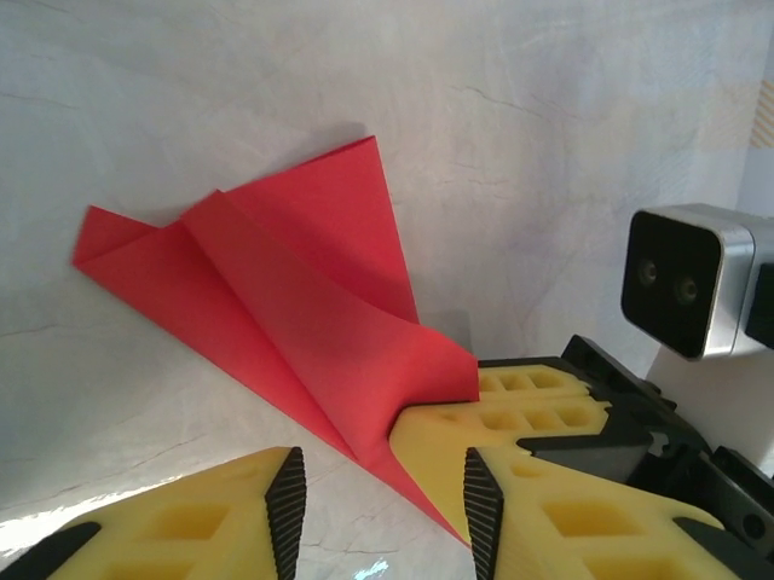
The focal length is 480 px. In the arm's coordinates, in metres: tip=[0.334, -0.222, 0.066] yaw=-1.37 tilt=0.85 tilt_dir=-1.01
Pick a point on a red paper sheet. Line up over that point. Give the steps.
Red paper sheet: pixel (278, 277)
Where the gripper would land: (251, 403)
Error right in the image ≈ 0.005 m
Error up in the image ≈ 0.034 m
Image right, in the arm's axes = (cos(yaw), sin(yaw)) = (cos(-1.37), sin(-1.37)) = (0.199, -0.980)
Image up, in the arm's axes = (-sin(yaw), cos(yaw)) = (0.980, 0.199)
Move = error right × image right + error up × image up = 0.005 × (0.199, -0.980) + 0.034 × (0.980, 0.199) = (0.034, 0.002) m
Target = tip + move = (0.334, -0.222) + (0.034, 0.002) = (0.368, -0.220) m
Distance to move = √(0.034² + 0.002²) = 0.034 m
Lined up to begin with (within 0.02 m)? 0.034 ≥ 0.02, so no
